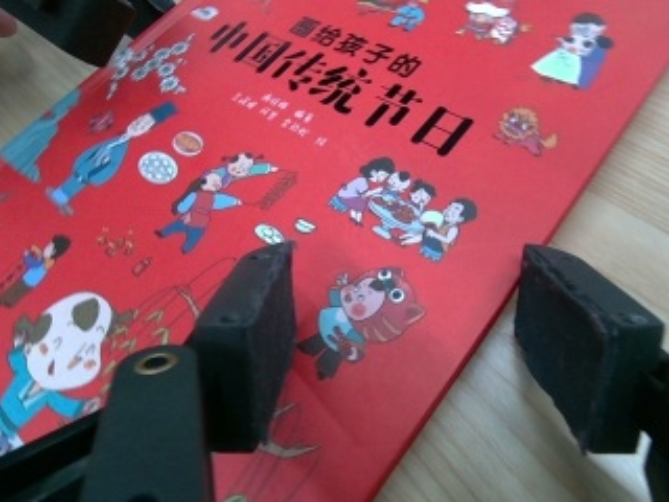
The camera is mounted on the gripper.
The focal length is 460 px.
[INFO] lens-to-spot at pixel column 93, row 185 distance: 148 mm
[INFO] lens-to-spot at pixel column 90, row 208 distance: 141 mm
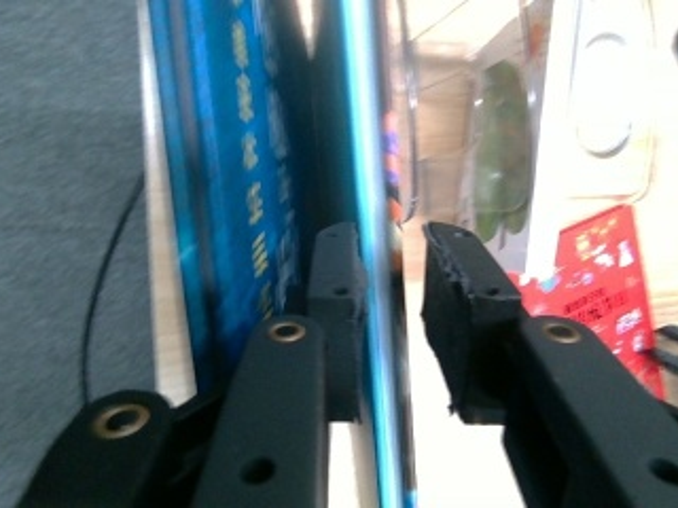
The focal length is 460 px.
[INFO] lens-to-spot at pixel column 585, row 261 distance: 448 mm
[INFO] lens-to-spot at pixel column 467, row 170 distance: 372 mm
